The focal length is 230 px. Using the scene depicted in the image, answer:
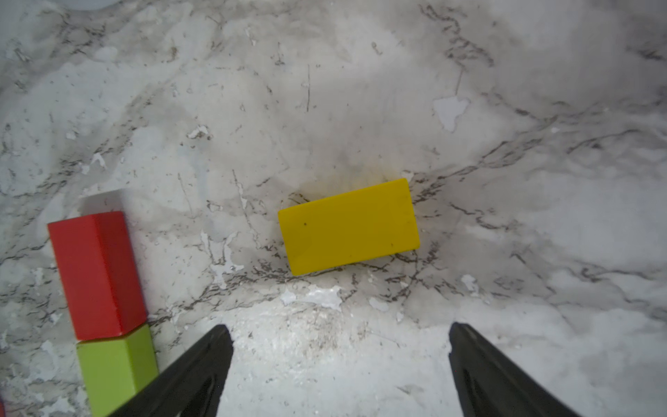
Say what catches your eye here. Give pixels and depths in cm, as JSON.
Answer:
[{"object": "yellow block", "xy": [348, 225], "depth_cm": 10.6}, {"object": "red block", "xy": [97, 270], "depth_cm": 11.9}, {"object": "lime block", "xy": [115, 368], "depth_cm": 12.4}, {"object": "table", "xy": [542, 216], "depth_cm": 11.3}]

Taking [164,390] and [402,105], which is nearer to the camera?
[164,390]

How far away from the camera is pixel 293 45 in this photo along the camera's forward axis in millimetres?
115

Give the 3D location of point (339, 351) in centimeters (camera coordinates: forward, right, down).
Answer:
(12.8, 0.2, 7.3)

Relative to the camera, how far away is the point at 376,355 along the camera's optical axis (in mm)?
126

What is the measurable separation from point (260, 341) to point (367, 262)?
2.88 inches

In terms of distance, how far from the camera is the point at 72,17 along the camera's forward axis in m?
0.123

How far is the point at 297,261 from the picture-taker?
0.110 meters

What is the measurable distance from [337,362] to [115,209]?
14.7 centimetres

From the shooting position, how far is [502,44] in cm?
10.7

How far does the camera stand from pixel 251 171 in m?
0.122

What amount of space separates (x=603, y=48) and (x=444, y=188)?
0.089 metres

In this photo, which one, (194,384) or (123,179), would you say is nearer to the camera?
(194,384)

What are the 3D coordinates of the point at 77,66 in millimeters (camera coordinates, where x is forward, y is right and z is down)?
(126, -139, -71)

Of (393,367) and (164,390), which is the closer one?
(164,390)

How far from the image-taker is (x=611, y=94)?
106 millimetres

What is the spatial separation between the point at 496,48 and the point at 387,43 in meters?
0.050

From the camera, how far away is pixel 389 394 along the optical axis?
0.418 feet
